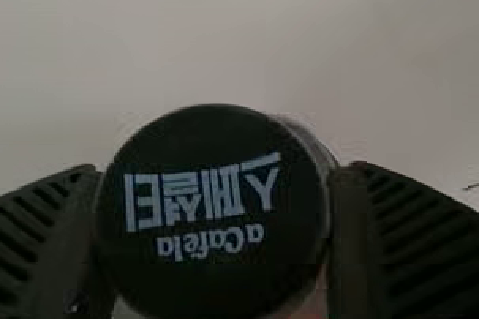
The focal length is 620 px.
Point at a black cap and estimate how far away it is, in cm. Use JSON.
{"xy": [211, 201], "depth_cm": 10.4}
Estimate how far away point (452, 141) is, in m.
0.269
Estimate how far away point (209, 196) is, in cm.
10.5
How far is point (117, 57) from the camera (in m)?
0.297
